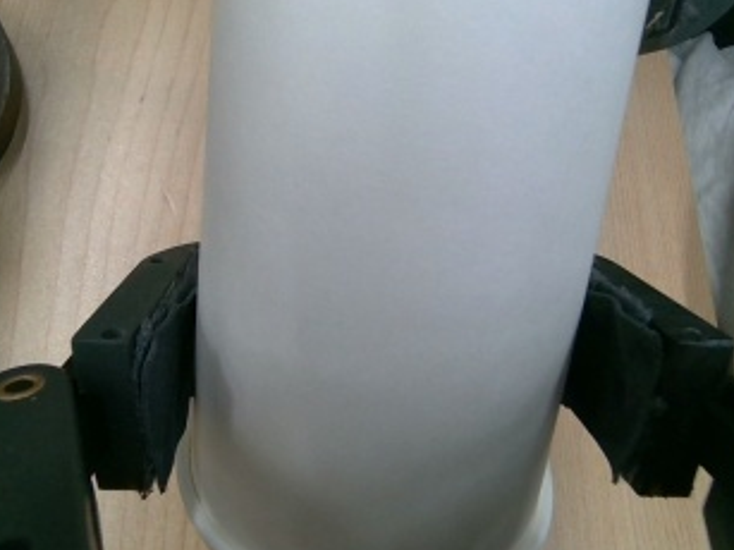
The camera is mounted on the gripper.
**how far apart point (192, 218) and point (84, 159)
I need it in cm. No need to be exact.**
The actual distance between point (192, 218) and point (84, 159) is close to 4 cm.

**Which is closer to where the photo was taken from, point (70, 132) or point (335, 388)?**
From the camera's viewpoint, the closer of point (70, 132) and point (335, 388) is point (335, 388).

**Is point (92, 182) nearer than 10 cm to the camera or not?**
No

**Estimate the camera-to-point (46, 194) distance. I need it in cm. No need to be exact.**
Point (46, 194) is at a depth of 16 cm.

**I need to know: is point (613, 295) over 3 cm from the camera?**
Yes

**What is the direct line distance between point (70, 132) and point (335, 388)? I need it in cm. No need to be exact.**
The straight-line distance between point (70, 132) and point (335, 388) is 15 cm.

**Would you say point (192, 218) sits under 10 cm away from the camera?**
No

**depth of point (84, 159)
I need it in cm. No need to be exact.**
Looking through the camera, point (84, 159) is about 16 cm away.

